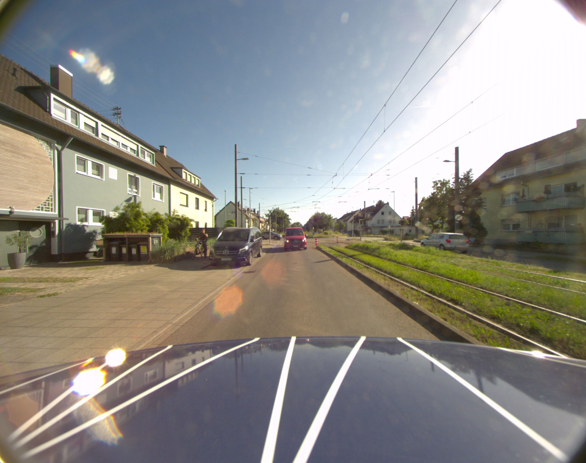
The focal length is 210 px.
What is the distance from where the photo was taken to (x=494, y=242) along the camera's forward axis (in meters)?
23.6

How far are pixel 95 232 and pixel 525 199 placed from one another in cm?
3593

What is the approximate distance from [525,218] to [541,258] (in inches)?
468

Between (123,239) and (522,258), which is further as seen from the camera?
(522,258)

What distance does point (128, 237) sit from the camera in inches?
410

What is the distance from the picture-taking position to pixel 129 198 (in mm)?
15035

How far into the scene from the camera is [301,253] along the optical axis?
50.3ft

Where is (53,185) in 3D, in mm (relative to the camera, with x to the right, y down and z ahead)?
(-12038, -2437, 10283)

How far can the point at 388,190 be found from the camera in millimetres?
20462

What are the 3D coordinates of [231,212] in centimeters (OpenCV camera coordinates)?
(-2132, -742, 7031)

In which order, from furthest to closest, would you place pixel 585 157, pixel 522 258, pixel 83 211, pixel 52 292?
pixel 585 157 > pixel 522 258 > pixel 83 211 > pixel 52 292

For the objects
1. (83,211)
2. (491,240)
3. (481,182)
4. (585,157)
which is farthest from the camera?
(481,182)

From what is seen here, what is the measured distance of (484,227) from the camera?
25.0 meters

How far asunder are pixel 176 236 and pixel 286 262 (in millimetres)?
11814

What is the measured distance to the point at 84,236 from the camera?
11796mm

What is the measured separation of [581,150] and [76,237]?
3616 cm

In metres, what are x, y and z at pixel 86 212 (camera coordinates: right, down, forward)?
(-12.09, -1.24, 12.00)

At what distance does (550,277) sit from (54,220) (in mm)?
20697

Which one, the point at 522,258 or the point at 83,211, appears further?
the point at 522,258

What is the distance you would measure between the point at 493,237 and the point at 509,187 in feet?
18.4

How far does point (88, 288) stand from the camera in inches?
246

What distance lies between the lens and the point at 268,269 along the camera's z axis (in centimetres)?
948
